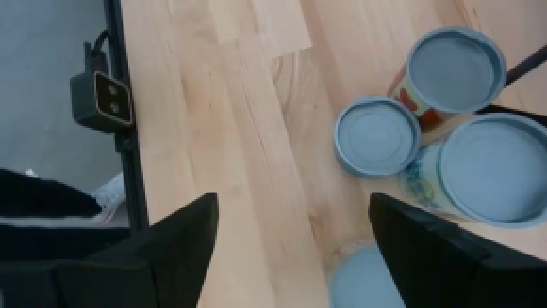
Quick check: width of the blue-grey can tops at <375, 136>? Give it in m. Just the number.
0.064
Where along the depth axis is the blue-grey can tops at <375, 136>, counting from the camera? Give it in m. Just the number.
0.220
